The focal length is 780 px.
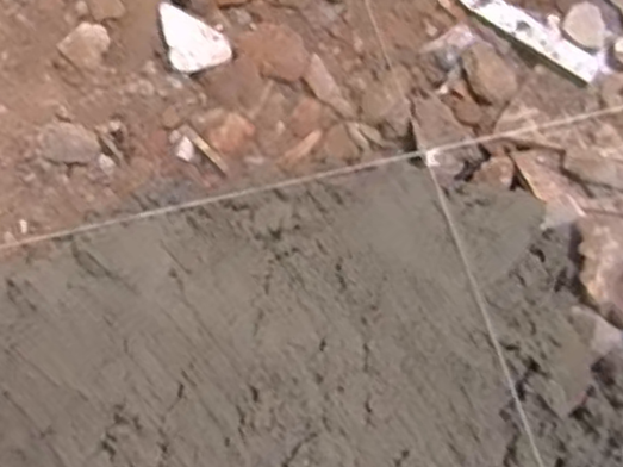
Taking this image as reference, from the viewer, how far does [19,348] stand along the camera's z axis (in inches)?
20.30

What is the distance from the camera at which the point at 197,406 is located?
50.3 centimetres

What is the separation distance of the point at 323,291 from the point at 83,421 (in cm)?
17.8

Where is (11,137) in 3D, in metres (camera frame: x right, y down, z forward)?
(-0.234, -0.075, 0.600)

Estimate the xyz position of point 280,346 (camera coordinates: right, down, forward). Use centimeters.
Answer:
(-2.1, 7.4, 51.6)

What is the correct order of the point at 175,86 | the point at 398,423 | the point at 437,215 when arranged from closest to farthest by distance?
the point at 398,423
the point at 437,215
the point at 175,86

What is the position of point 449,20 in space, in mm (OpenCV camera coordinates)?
(118, -182, 667)

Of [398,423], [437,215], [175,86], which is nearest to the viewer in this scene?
[398,423]

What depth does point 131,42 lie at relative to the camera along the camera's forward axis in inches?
24.94

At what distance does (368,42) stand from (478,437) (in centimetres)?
34.5

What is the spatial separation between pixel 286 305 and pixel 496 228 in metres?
0.158

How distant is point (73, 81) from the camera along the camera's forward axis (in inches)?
24.68

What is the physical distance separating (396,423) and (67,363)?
218 millimetres

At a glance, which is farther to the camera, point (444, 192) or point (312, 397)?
point (444, 192)

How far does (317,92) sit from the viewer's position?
2.122ft

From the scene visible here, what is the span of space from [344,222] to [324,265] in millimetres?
36

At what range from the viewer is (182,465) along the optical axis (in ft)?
1.605

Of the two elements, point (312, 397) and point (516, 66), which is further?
point (516, 66)

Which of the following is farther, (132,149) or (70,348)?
(132,149)

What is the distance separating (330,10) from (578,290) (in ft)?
1.034

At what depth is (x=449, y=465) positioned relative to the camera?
1.616 ft

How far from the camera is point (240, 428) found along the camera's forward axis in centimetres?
49.5

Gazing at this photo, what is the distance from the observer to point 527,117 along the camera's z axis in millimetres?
623
